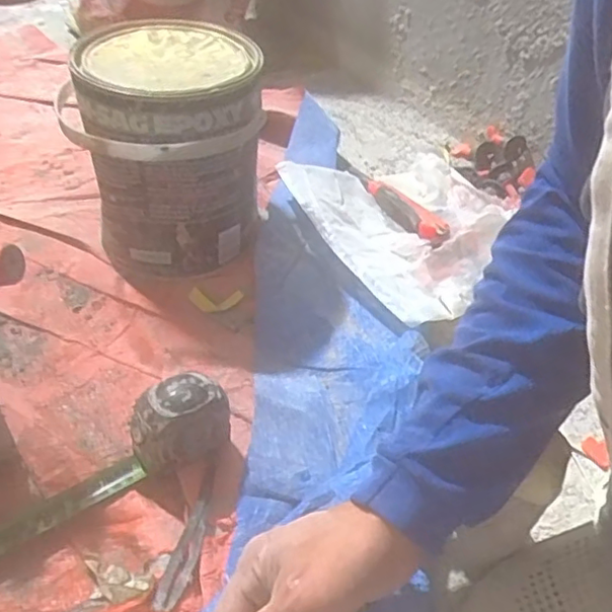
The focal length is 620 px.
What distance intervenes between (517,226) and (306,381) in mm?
237

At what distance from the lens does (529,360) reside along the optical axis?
13.17 inches

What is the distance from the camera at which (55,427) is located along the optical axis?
471 millimetres

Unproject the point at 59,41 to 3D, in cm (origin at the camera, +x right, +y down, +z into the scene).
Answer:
(-39.0, -41.9, 98.7)

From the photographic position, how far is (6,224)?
0.649 metres

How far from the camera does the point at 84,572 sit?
40.1 centimetres

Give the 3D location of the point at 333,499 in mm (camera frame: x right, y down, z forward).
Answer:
(19, 130, 419)

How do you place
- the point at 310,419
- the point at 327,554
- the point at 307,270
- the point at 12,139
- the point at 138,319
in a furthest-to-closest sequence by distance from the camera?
the point at 12,139, the point at 307,270, the point at 138,319, the point at 310,419, the point at 327,554

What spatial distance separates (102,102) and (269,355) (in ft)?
0.802

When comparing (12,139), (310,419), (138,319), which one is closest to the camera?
(310,419)

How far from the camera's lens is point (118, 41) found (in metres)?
0.563

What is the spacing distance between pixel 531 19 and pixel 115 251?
51.0 cm

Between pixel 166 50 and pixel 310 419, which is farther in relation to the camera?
pixel 166 50

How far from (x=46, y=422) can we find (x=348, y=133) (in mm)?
559

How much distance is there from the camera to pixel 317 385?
529mm

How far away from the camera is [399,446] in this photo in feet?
1.120

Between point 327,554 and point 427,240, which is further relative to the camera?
point 427,240

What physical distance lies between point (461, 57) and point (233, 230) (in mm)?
400

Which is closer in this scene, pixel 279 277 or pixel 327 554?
pixel 327 554

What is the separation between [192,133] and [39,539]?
32.0cm

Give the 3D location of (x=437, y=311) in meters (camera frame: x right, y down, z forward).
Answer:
(0.118, 0.005, 0.563)

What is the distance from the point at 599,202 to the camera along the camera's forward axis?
0.565 ft

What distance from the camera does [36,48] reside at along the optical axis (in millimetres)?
929
